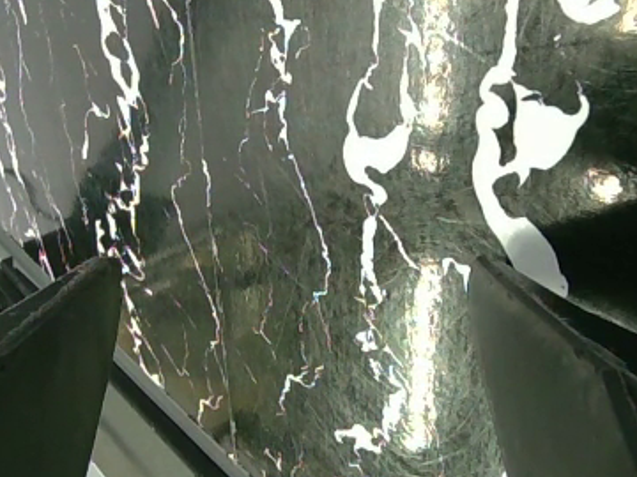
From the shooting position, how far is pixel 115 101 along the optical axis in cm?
26.8

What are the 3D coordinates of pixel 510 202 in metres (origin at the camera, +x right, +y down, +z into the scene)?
(0.040, -0.008, 0.145)

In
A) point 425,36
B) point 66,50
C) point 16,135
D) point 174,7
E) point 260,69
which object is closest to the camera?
point 425,36

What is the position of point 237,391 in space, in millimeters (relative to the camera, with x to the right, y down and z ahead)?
(-33, 62, 287)

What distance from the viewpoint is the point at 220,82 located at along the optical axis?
0.21 metres

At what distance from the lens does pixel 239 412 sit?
11.54 inches

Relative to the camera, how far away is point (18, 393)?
0.10 m

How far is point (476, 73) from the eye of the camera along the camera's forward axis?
0.14m

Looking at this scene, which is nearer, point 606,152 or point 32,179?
point 606,152

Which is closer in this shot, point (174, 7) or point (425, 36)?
point (425, 36)

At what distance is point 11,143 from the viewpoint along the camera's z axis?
1.302ft

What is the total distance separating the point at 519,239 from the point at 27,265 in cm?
41.7

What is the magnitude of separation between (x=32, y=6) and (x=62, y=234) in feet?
0.45

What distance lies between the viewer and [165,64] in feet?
0.75

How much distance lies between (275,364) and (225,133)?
0.286ft

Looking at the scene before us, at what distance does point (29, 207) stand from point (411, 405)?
0.30 m

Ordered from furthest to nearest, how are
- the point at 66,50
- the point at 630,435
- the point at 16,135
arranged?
the point at 16,135, the point at 66,50, the point at 630,435

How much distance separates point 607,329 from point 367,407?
0.405ft

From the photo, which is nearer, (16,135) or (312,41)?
(312,41)

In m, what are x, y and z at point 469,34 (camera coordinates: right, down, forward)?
(0.030, -0.041, 0.135)

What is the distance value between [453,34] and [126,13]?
0.14 metres

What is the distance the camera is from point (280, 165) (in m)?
0.20

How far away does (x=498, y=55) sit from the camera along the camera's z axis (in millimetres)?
133
